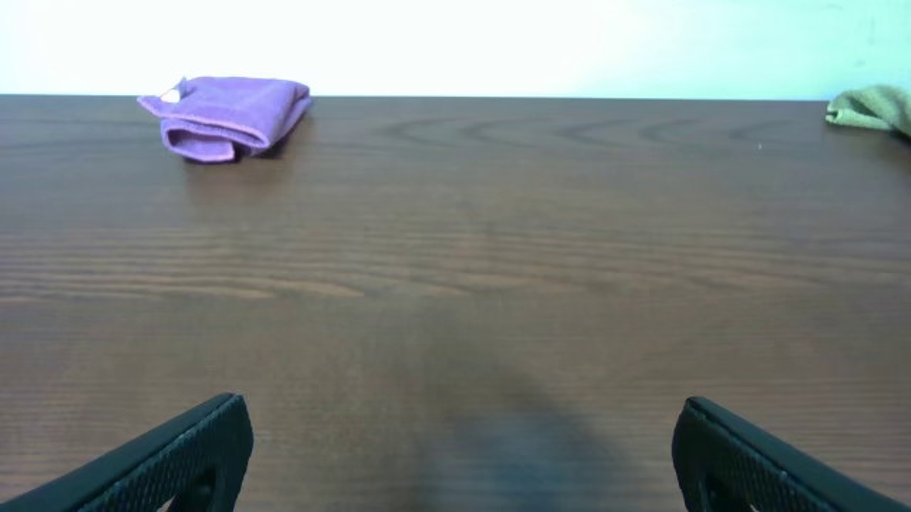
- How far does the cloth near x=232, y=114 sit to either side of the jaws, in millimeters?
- It's 217 millimeters left.
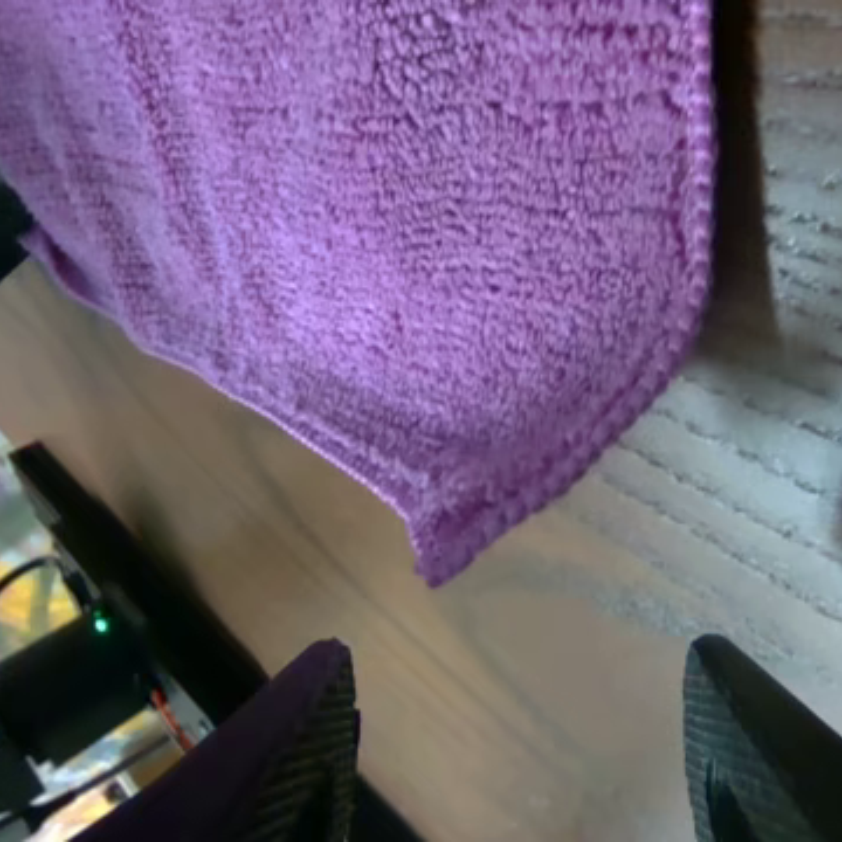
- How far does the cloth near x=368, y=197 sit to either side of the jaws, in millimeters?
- It's 24 millimeters left.
